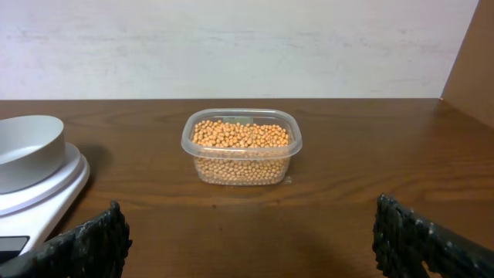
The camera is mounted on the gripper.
**Question:** The scale at (35, 205), the bowl at (32, 133): which is nearer to the fingertips? Answer in a sentence.
**Answer:** The scale — that one's closer.

